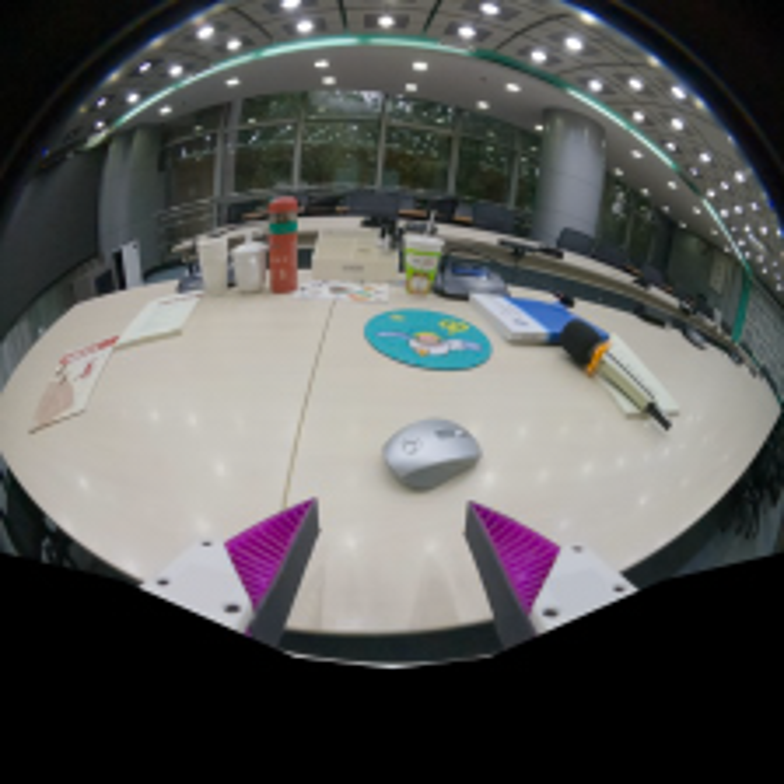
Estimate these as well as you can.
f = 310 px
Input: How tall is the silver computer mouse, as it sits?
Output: ~3.2 cm
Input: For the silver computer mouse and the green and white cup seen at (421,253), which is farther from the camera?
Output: the green and white cup
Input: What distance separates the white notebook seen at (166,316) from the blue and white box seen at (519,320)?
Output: ~74.9 cm
